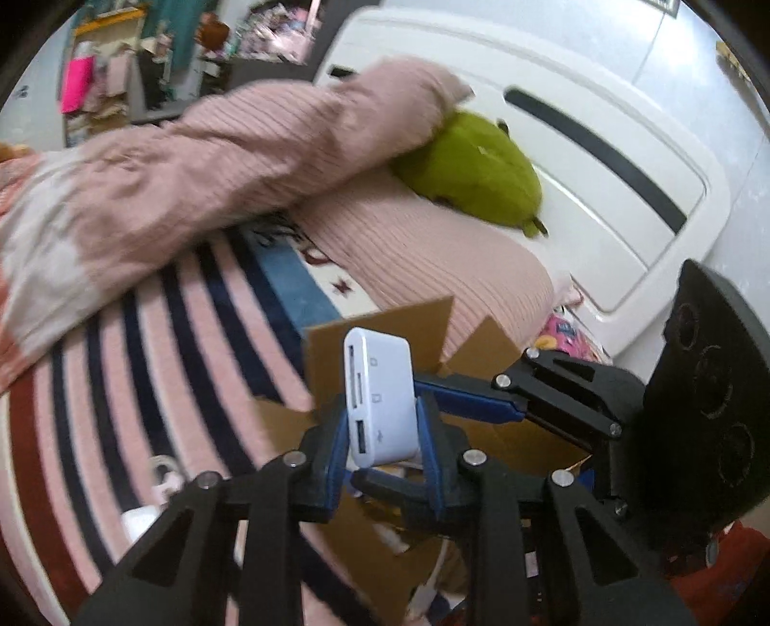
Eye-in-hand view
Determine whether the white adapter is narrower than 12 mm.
Nope
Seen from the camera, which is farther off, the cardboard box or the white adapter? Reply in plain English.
The cardboard box is further.
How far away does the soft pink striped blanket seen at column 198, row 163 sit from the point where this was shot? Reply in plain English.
About 288 mm from the camera.
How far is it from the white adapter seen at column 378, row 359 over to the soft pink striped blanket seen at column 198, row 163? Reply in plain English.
roughly 374 mm
